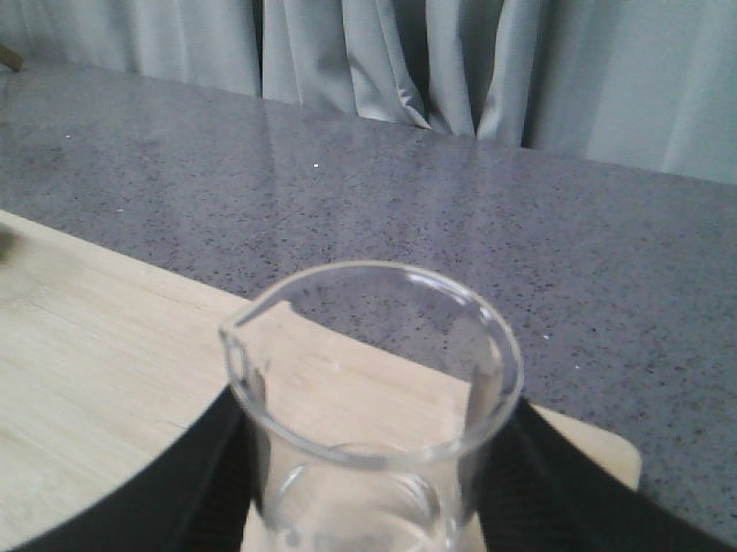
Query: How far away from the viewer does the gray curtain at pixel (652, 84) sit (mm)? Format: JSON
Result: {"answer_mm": 438}
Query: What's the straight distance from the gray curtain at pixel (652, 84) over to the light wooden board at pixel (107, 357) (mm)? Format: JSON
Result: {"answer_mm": 425}
